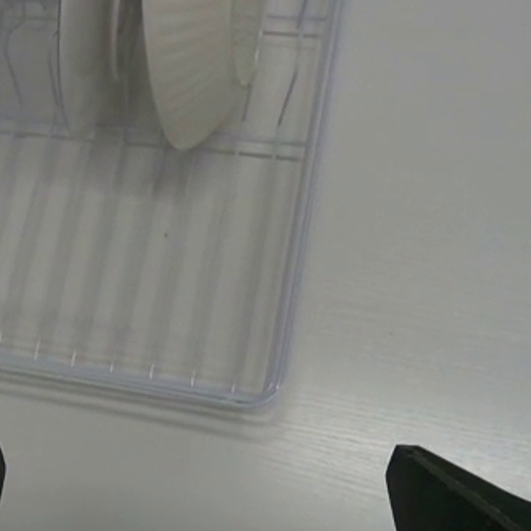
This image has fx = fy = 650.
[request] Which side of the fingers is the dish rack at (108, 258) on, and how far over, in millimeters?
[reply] Left by 67 mm.
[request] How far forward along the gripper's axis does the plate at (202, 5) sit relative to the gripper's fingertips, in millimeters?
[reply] 296 mm.
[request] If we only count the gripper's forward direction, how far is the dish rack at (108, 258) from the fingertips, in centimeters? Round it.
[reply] 31 cm.
